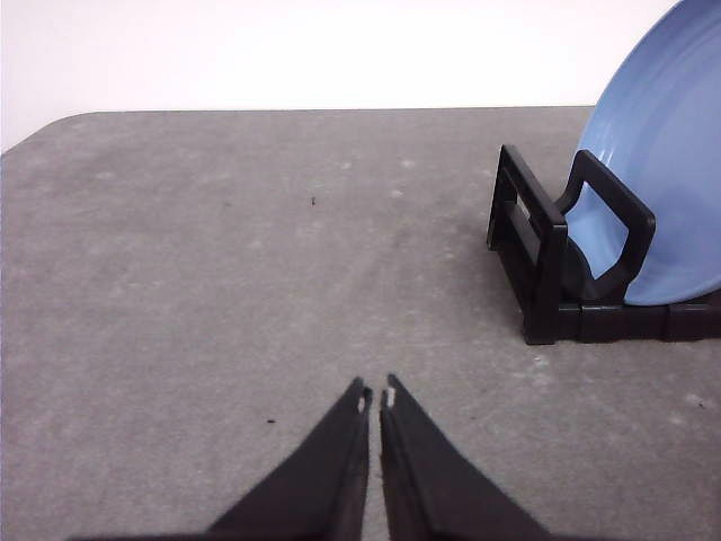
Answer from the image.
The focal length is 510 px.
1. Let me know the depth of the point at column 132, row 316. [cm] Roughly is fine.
From where the picture was taken, the point at column 132, row 316 is about 32 centimetres away.
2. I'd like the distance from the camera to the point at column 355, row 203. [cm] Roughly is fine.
The camera sees the point at column 355, row 203 at a depth of 46 centimetres.
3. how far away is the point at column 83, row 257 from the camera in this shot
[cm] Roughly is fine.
The point at column 83, row 257 sits 38 centimetres from the camera.
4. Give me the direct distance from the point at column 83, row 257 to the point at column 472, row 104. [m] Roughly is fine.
Going straight from the point at column 83, row 257 to the point at column 472, row 104 covers 0.52 metres.
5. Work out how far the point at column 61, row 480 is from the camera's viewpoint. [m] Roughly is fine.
The point at column 61, row 480 is at a depth of 0.23 metres.
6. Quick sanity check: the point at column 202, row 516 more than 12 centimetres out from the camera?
yes
